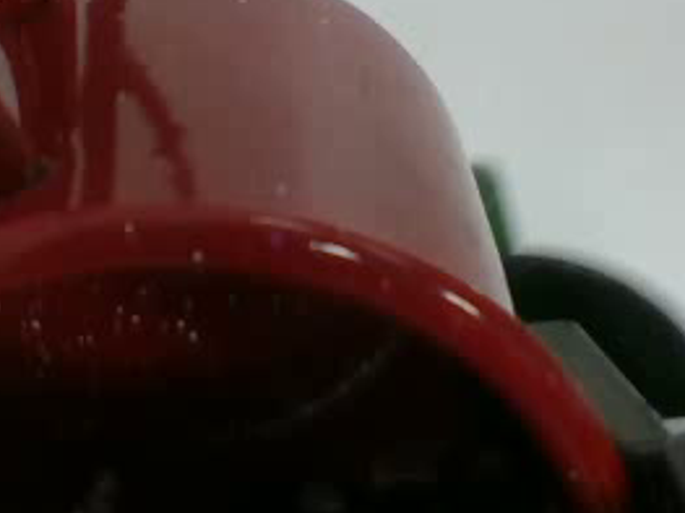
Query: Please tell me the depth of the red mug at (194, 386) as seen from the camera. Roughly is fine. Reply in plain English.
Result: The camera depth at the red mug at (194, 386) is 218 millimetres.
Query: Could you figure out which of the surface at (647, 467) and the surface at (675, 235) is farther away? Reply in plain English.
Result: For the surface at (647, 467) versus the surface at (675, 235), the deeper object is the surface at (675, 235).
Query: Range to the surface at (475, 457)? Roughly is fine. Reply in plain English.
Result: The estimated depth of the surface at (475, 457) from the camera is 157 millimetres.
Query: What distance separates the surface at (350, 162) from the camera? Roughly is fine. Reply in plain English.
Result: The surface at (350, 162) sits 149 millimetres from the camera.
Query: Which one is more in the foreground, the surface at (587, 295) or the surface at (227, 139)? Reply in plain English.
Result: Measured from the camera, the closer of the surface at (587, 295) and the surface at (227, 139) is the surface at (227, 139).
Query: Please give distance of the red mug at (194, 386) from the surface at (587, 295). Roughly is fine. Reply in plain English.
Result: The Euclidean distance from the red mug at (194, 386) to the surface at (587, 295) measures 229 millimetres.
